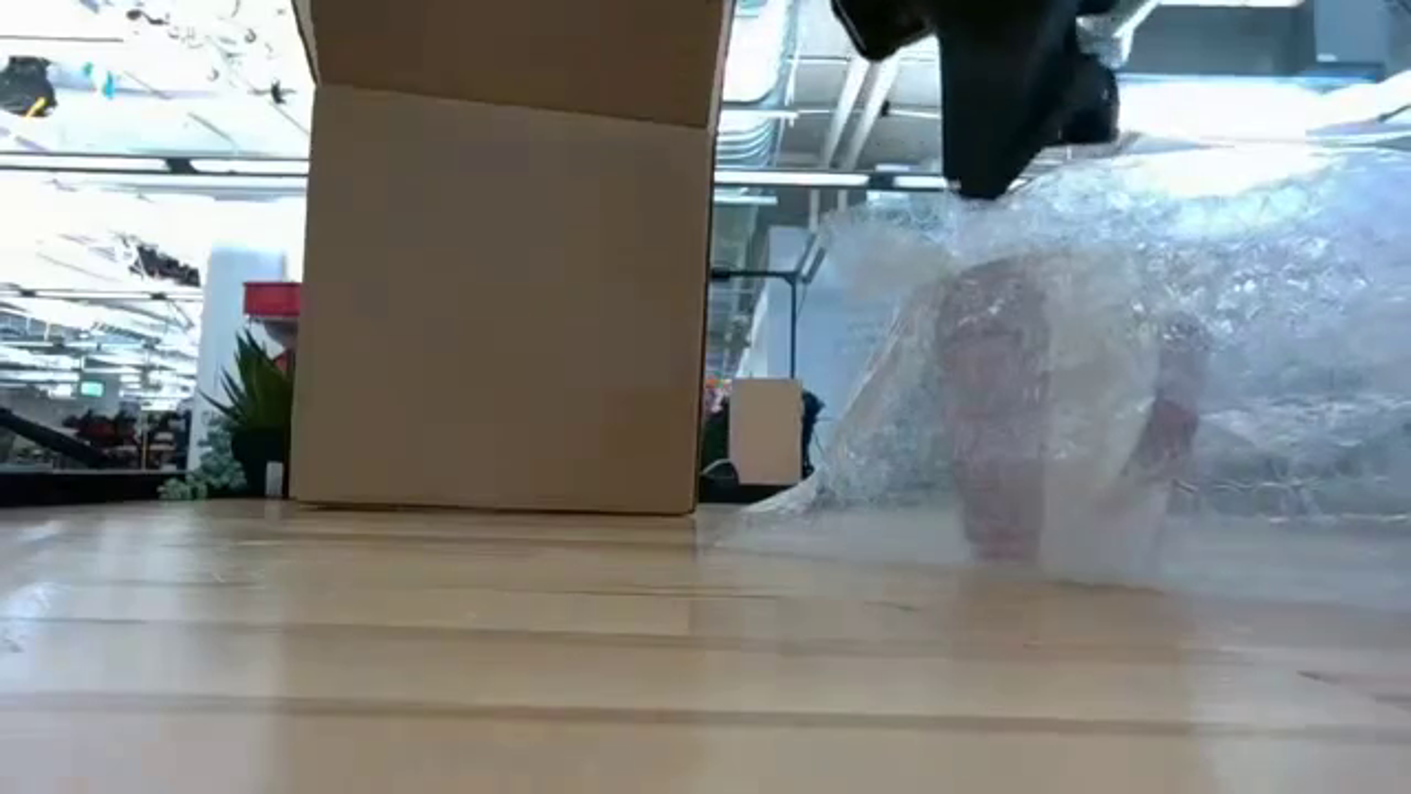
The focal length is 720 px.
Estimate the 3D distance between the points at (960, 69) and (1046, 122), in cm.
4.3
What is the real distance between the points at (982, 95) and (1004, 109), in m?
0.010
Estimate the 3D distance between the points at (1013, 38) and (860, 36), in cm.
10.1
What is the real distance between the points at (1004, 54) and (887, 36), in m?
0.097
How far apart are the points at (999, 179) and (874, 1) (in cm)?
10.7
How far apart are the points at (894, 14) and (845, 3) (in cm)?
2.4
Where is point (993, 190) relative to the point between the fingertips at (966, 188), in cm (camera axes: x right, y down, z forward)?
1.2, -0.1, 0.5
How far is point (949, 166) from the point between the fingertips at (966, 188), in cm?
1.3
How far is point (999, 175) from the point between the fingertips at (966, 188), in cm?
1.5
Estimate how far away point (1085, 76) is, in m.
0.280
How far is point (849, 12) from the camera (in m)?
0.321
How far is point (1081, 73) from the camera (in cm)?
27.7
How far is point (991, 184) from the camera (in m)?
0.274
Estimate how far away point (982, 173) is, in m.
0.277
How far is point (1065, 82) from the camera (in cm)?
27.4
